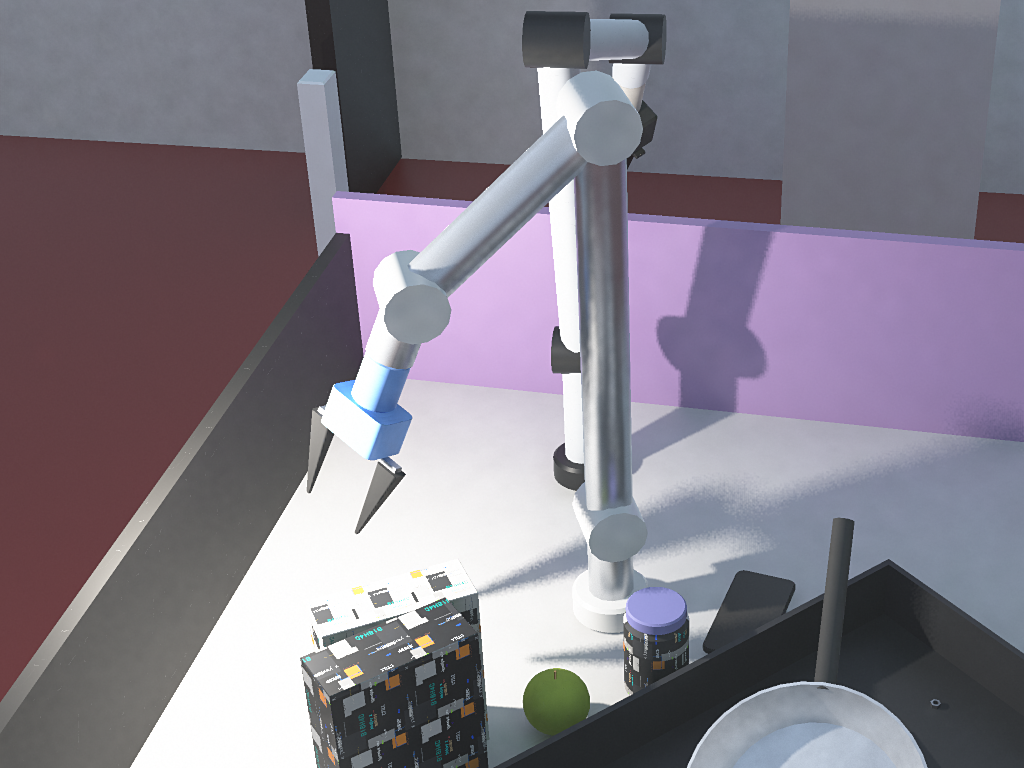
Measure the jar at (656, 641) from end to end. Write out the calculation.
Physical span ≈ 9.8 cm
Edge pixels: (656, 587), (656, 680)
Span in the image = 680 − 587 = 93 px
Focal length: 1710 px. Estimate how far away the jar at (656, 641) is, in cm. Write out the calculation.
Distance from the camera = focal length × physical span ÷ span in the image = 1710 × 9.8 ÷ 93 = 180.2 cm
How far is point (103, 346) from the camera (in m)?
3.88
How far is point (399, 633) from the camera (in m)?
1.65
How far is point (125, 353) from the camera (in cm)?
384.8
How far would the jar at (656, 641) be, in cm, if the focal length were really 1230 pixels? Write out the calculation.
Distance from the camera = focal length × physical span ÷ span in the image = 1230 × 9.8 ÷ 93 = 129.6 cm
